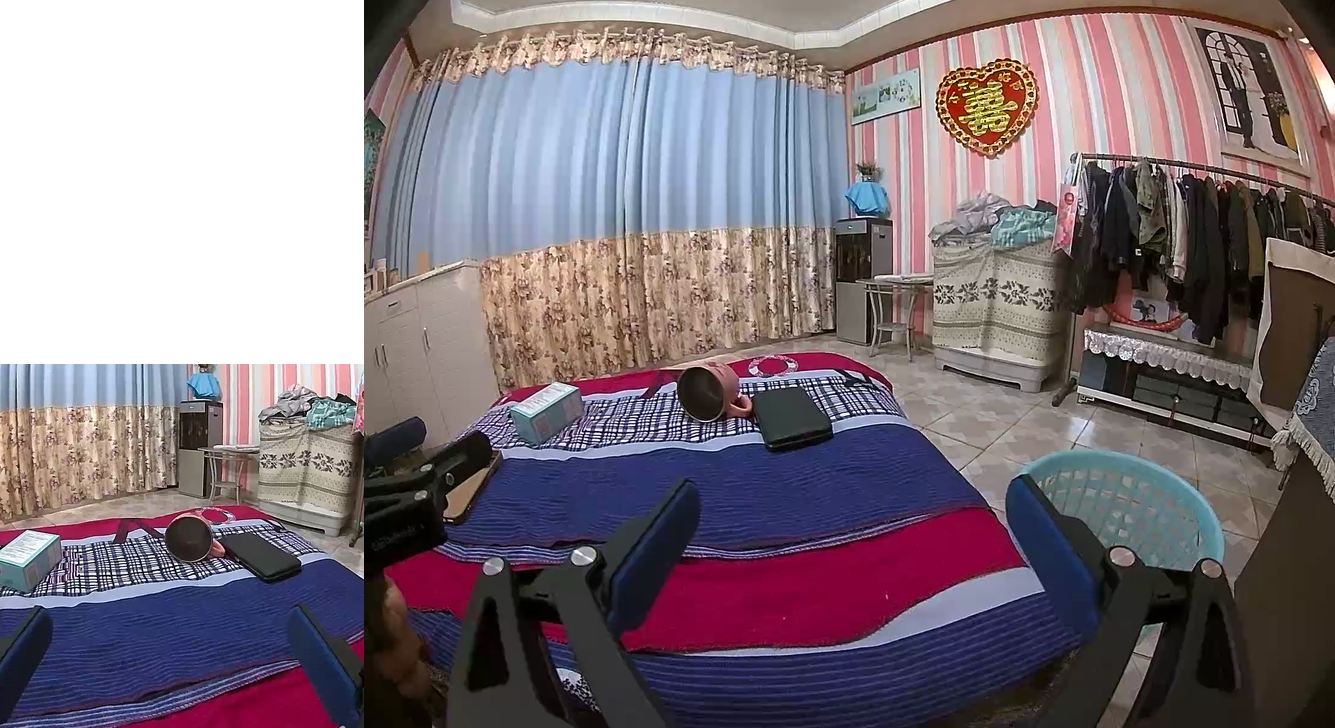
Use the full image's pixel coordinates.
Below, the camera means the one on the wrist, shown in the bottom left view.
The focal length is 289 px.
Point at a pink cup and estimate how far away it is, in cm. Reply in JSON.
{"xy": [191, 538], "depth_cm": 46.5}
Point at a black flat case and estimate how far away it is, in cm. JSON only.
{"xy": [265, 556], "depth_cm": 44.6}
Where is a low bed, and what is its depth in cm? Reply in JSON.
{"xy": [149, 641], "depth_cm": 29.4}
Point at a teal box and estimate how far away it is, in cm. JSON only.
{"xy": [24, 560], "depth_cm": 37.0}
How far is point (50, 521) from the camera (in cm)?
222.4
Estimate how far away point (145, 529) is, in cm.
55.4
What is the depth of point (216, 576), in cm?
42.3
